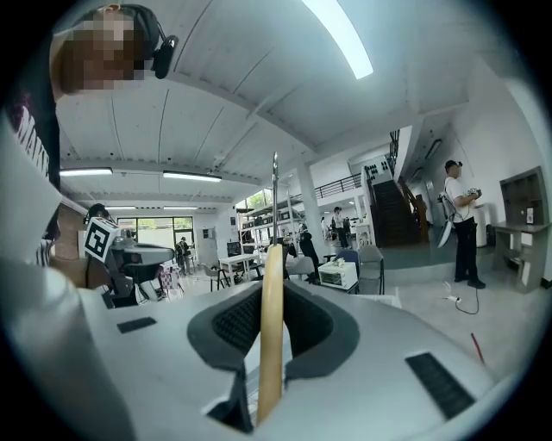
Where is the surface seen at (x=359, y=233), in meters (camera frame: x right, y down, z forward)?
(2.466, 0.444, 3.451)

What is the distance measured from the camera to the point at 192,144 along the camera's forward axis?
178.9 cm

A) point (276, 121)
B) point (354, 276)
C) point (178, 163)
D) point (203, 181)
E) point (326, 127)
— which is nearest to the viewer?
point (354, 276)

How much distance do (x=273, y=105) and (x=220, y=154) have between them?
1.107m

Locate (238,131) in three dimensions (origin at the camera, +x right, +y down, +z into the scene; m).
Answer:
(-0.580, -1.369, 1.769)

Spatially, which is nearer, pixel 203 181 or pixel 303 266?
pixel 303 266

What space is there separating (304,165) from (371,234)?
266.6cm

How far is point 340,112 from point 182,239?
19.343 feet

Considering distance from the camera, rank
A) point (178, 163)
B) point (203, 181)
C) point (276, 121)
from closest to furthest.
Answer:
point (276, 121) < point (178, 163) < point (203, 181)

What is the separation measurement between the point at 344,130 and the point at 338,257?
86.31 inches

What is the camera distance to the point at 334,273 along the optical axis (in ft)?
4.516

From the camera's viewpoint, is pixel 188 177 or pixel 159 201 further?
pixel 159 201

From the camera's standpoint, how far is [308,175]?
8.752ft

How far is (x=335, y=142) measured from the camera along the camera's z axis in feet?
7.064

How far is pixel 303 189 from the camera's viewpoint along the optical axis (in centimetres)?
269.7

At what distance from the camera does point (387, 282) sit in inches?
62.76

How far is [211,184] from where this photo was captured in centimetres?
348.8

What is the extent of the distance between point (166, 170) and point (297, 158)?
2.744 meters

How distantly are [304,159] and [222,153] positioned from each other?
166.4 cm

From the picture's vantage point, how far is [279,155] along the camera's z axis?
264.8 cm

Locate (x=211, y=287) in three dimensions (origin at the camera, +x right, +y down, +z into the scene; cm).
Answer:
(-142.0, 152.4, 253.3)

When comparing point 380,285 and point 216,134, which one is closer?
point 380,285

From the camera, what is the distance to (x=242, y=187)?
408.8 centimetres
